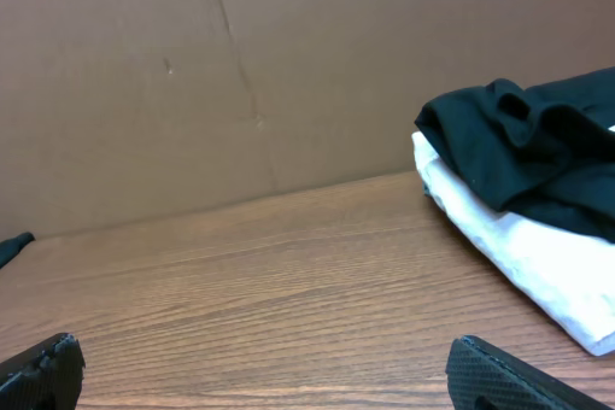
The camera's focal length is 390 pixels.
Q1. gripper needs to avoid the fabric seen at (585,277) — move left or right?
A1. Left

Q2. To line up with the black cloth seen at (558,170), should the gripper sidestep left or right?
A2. Right

